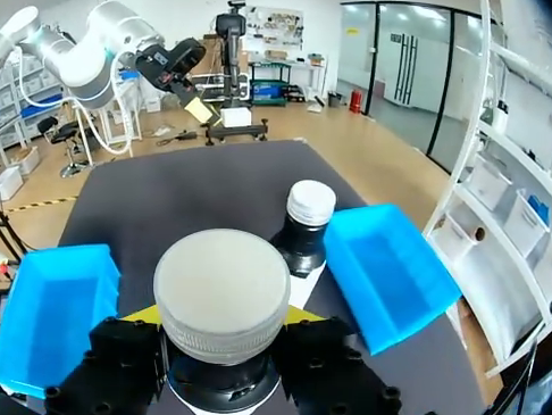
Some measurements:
Estimate depth: the point at (x=52, y=218). I need it in metres. Number only.
1.28
Of the point at (x=217, y=245) and the point at (x=226, y=140), which one is farther from the camera?
point at (x=226, y=140)
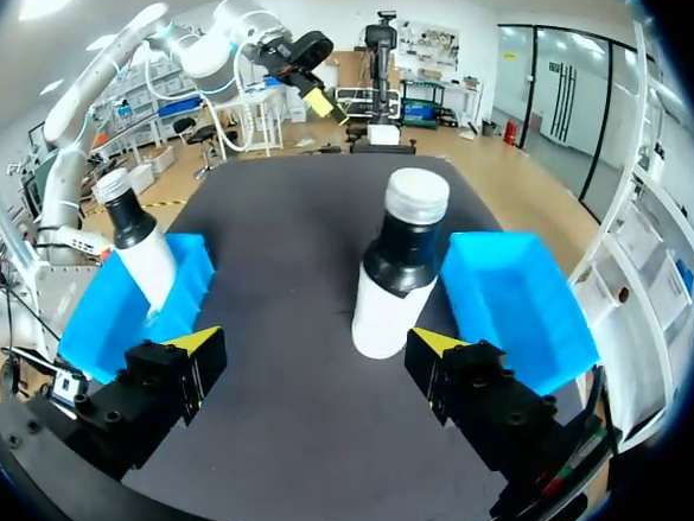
Estimate depth: the point at (x=319, y=361). I need it in metres. Number only.
0.26
Of the point at (x=468, y=239) and the point at (x=169, y=65), which one is farther from the camera?
point at (x=169, y=65)
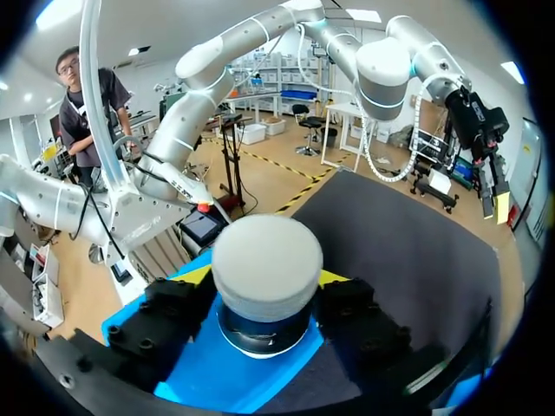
Estimate depth: the point at (x=256, y=152). I need it in metres. Number only.
2.42
Of the point at (x=233, y=185) and the point at (x=355, y=139), which one is farther from the camera?
point at (x=355, y=139)
